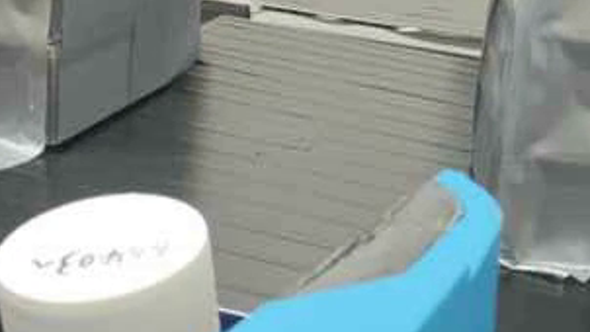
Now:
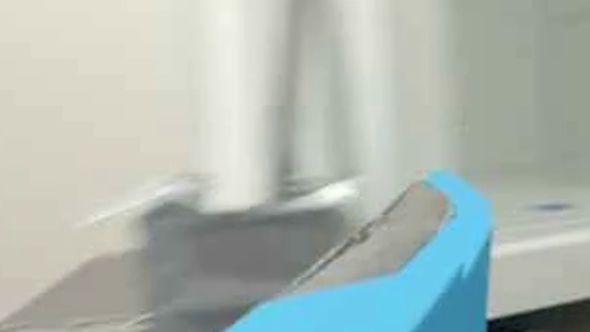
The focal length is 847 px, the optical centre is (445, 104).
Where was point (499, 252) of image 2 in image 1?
out of view
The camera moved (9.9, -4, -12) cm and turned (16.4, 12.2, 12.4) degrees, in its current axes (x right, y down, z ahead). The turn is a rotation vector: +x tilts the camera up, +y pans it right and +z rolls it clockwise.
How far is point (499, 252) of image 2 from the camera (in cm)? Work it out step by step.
In image 1: out of view, so can't triangulate
Depth by eye ≈ 42.1 cm
